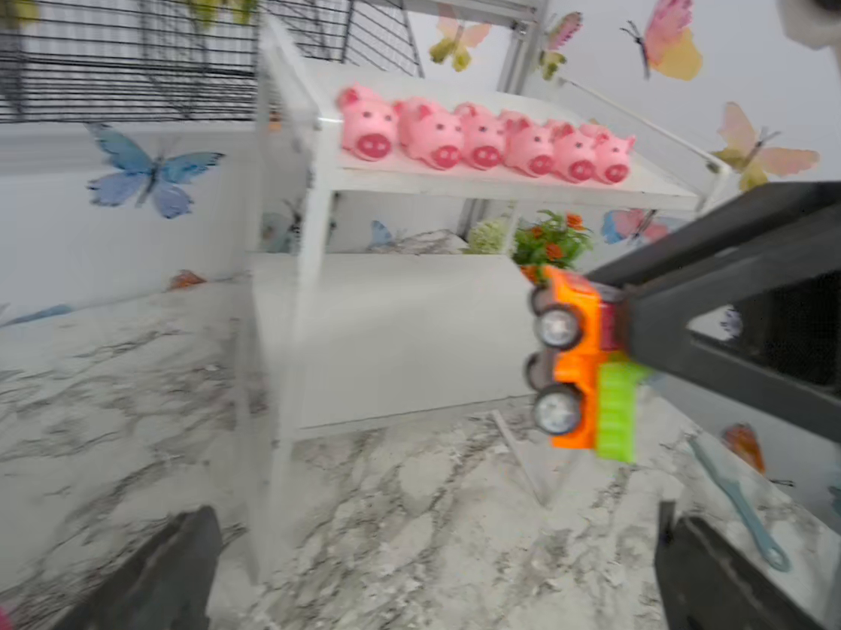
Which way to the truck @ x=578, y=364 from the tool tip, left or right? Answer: Right.
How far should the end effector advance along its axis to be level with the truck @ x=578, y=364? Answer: 34 millimetres.
